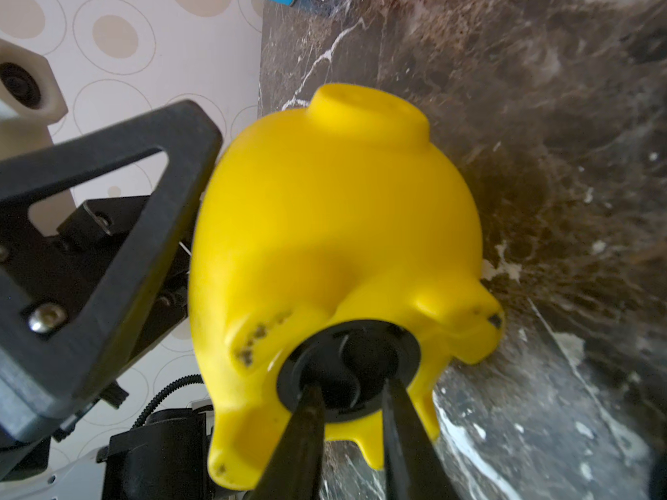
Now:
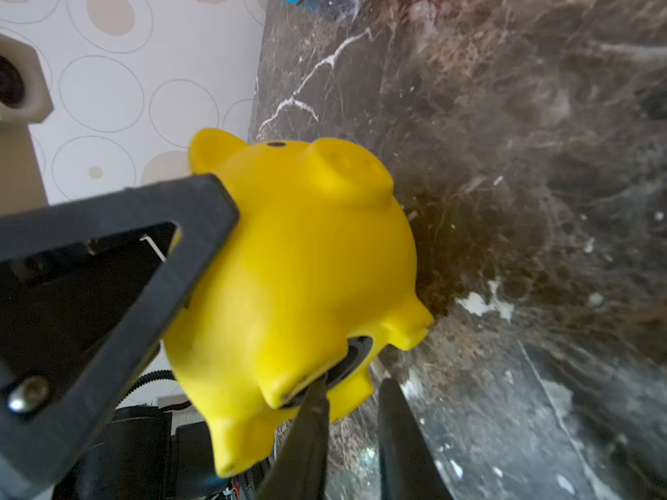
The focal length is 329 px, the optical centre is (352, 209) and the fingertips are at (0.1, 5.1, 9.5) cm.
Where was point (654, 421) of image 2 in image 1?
[663, 356]
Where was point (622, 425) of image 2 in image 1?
[633, 364]
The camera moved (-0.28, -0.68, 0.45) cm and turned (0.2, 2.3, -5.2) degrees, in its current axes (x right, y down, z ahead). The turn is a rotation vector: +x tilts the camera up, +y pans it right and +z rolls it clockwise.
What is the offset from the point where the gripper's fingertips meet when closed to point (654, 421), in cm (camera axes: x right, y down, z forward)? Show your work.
Match in image 1: (663, 356)
Lens distortion: small, but non-square pixels can throw off triangulation
Depth by eye: about 7.7 cm
Right of the camera: about 7.1 cm
Down from the camera: about 4.7 cm
From the fingertips = (right, down, depth) - fingertips = (7.1, 4.7, 7.7) - (0.1, 5.1, 9.5) = (7.0, -0.4, -1.8) cm
Is that point where the fingertips would close? no
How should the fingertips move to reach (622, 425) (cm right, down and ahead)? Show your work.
Match in image 1: (633, 364)
Lens distortion: small, but non-square pixels can throw off triangulation
Depth by eye: about 8.2 cm
Right of the camera: about 6.8 cm
Down from the camera: about 5.1 cm
From the fingertips = (right, down, depth) - fingertips = (6.8, 5.1, 8.2) - (0.1, 5.1, 9.5) = (6.7, 0.0, -1.3) cm
Is that point where the fingertips would close? no
